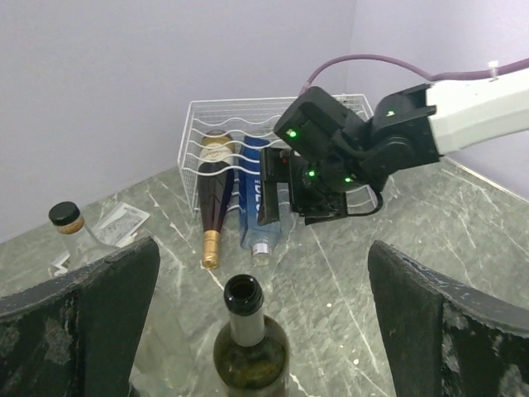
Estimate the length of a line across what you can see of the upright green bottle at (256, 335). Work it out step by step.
True span ≈ 6.6 cm
Endpoints: (217, 335), (286, 335)
Span in the image = 286 − 217 = 69 px
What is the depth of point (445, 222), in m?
0.695
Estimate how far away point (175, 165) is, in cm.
83.3
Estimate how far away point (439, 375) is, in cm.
8.3
